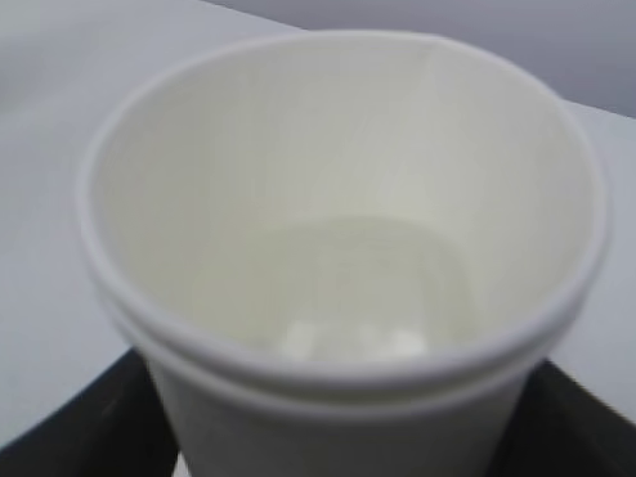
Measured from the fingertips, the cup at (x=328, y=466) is 5 cm away.
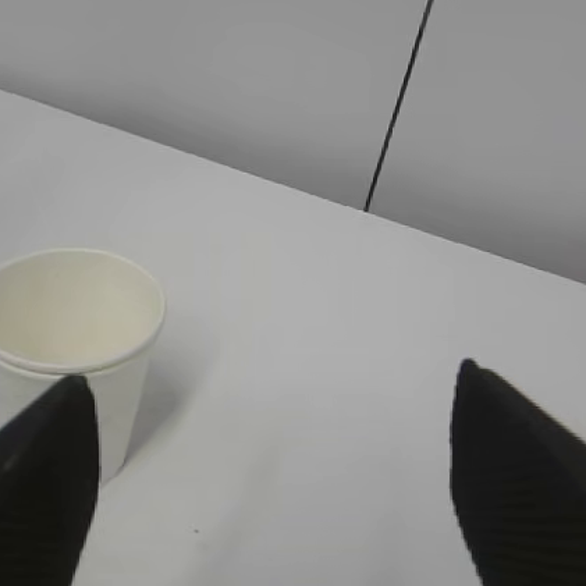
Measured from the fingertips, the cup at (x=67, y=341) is 20 cm away.
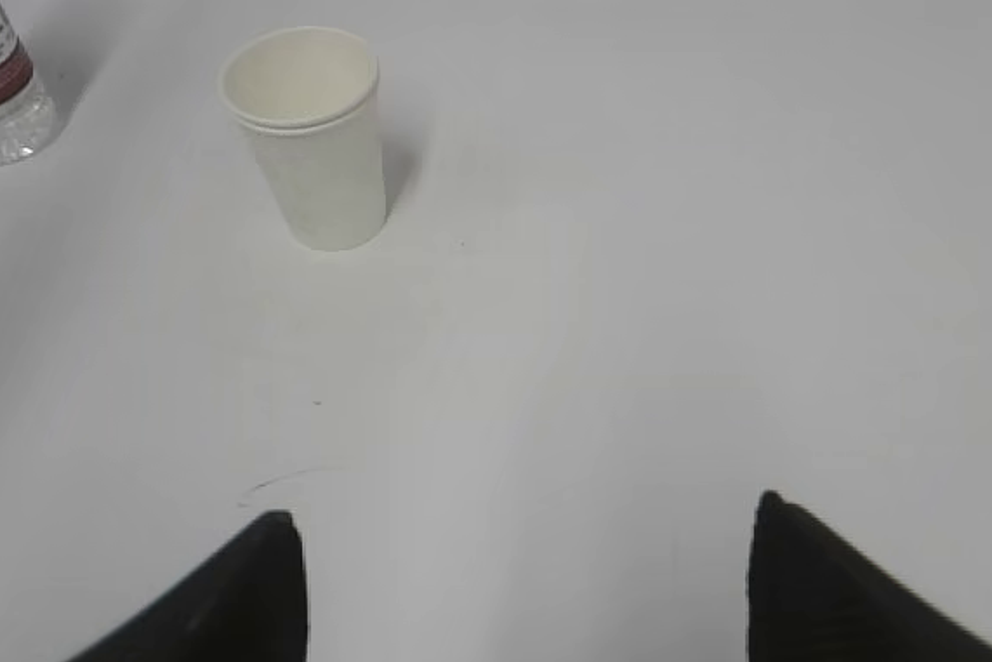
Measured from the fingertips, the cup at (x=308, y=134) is 30 cm away.
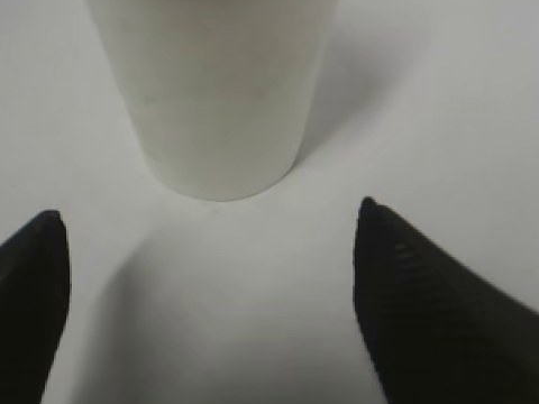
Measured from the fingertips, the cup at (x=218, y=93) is 3 cm away.
